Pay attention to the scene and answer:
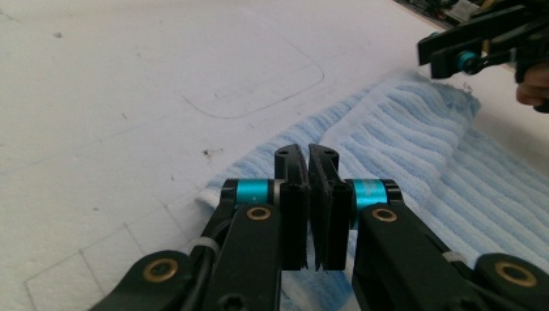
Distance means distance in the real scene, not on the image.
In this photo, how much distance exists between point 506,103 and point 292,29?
28.4cm

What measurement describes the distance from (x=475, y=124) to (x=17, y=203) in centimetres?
37.1

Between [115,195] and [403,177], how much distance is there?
176mm

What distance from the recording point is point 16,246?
0.119m

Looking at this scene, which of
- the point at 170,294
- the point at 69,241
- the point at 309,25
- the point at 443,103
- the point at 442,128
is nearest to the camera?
the point at 170,294

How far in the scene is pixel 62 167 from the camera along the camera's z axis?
0.147 meters

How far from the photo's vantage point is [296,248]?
82 mm

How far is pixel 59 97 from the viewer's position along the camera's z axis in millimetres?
176

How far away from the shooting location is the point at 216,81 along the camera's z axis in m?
0.227

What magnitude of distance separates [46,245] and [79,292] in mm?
27

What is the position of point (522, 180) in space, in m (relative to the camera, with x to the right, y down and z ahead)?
(0.217, 0.022, 0.246)

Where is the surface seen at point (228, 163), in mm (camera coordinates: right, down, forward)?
(-29, 5, 176)

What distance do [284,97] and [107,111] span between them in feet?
0.424

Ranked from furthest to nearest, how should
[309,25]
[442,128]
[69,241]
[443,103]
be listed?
1. [309,25]
2. [443,103]
3. [442,128]
4. [69,241]

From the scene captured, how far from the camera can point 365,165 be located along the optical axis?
0.191m

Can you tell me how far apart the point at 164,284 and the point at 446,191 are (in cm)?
21.8

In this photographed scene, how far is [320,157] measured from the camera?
9.6cm

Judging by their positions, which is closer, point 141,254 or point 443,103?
point 141,254

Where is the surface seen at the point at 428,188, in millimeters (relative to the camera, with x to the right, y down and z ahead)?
(105, 23, 193)

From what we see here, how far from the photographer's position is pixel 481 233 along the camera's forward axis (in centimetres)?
19.3

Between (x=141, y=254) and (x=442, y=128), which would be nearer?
(x=141, y=254)

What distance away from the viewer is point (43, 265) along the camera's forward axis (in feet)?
0.383

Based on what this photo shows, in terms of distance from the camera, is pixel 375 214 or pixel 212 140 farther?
pixel 212 140
